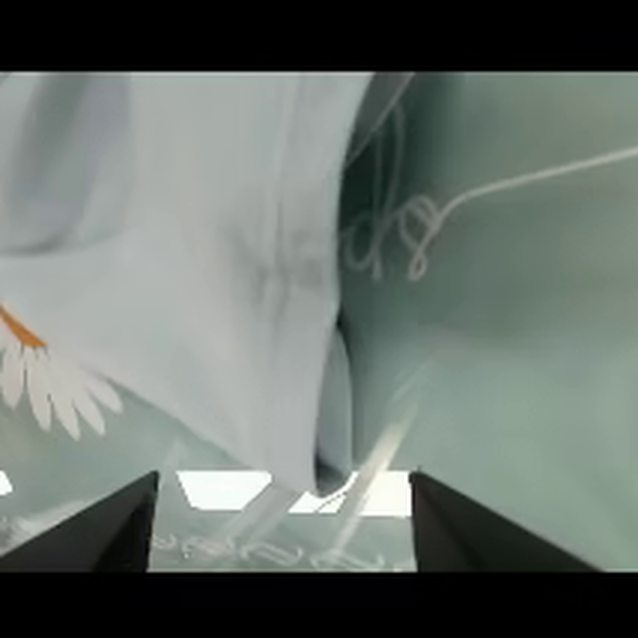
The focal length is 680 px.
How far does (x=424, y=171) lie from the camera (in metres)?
0.18

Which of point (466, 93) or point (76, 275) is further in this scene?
point (76, 275)

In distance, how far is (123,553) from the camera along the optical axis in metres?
0.16

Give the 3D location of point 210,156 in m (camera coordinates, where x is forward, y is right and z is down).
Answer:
(0.202, -0.032, -0.048)

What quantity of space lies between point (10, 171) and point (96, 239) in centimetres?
4.4

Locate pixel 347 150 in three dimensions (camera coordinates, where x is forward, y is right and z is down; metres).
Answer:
(0.185, 0.007, -0.045)

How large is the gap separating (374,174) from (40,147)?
0.13m

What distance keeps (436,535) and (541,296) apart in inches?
2.60

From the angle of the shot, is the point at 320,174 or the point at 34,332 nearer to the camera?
the point at 320,174

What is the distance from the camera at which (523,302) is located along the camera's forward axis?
0.18 metres

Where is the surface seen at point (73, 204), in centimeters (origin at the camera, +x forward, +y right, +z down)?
(25.2, -9.1, -4.3)

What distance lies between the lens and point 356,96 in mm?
171

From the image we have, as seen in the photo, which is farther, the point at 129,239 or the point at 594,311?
the point at 129,239

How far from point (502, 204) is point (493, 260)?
0.59 inches

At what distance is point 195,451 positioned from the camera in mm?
273

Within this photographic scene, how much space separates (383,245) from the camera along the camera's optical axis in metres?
0.19

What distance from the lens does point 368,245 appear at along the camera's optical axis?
196mm

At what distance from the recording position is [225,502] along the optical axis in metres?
0.28

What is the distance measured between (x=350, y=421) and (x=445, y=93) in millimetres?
106

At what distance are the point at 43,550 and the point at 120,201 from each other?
139 millimetres

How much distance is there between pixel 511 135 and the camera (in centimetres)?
16.5
